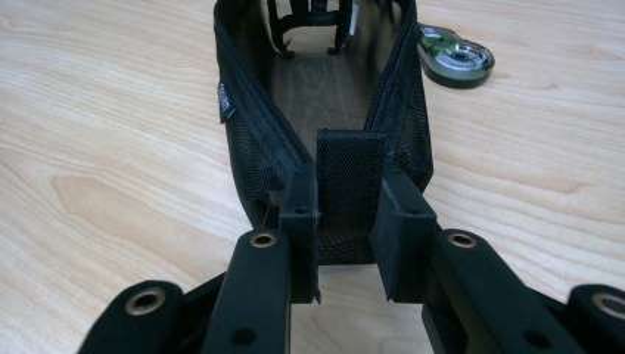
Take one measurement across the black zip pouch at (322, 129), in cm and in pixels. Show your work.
True span ≈ 7.5 cm
Edges: (228, 135), (427, 124)
Span in the image = √((427 - 228)² + (135 - 124)²) = 199 px
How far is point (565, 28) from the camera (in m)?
0.294
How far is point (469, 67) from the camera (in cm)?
23.1
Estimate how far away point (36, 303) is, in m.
0.143
